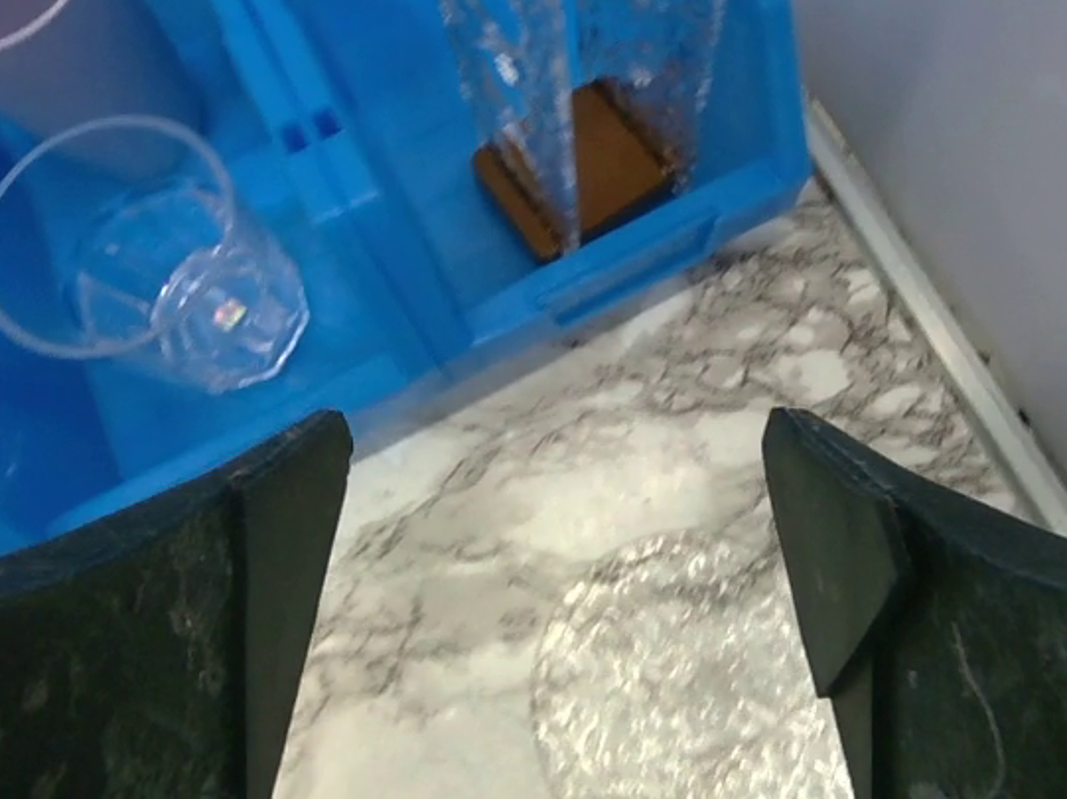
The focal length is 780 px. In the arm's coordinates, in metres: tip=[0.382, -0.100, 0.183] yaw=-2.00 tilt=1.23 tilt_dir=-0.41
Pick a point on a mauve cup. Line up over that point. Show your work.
Mauve cup: at (64, 48)
Going straight down, the gripper lands at: (590, 519)
Offset right in the image ≈ -0.175 m
Offset up in the image ≈ 0.150 m
Image right, in the arm's axes = (cos(yaw), sin(yaw)) = (cos(-2.00), sin(-2.00)) = (-0.416, -0.909)
Image up, in the arm's axes = (-sin(yaw), cos(yaw)) = (0.909, -0.416)
Move = offset right × image right + offset up × image up = -0.175 × (-0.416, -0.909) + 0.150 × (0.909, -0.416) = (0.209, 0.097) m
Goal = tip + move = (0.382, -0.100) + (0.209, 0.097) = (0.591, -0.003) m
Length of the move = √(0.209² + 0.097²) = 0.230 m
Lined up to begin with (within 0.02 m)? 0.230 ≥ 0.02, so no
